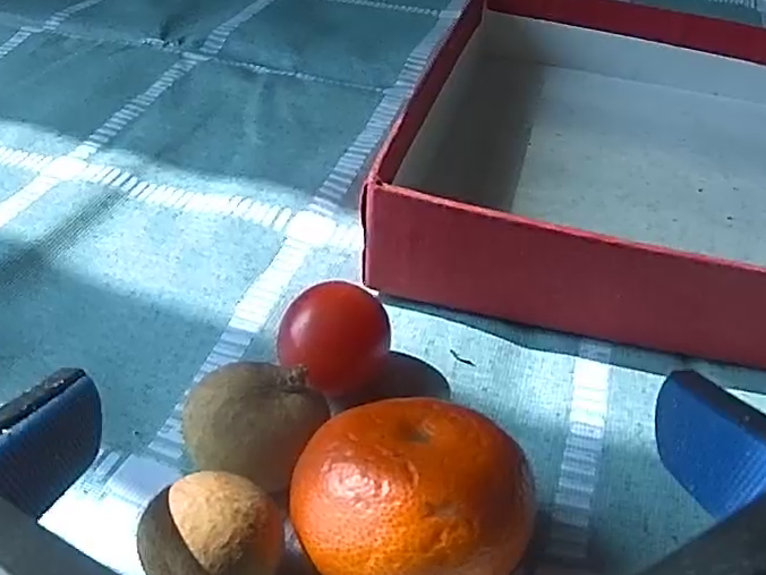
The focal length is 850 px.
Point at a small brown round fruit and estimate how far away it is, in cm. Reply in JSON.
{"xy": [209, 539], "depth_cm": 13.1}
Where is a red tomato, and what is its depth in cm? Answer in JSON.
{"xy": [334, 329], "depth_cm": 18.8}
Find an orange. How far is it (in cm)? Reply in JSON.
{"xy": [410, 498], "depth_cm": 13.2}
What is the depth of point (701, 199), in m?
0.275
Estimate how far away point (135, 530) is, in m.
0.153
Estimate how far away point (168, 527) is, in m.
0.133
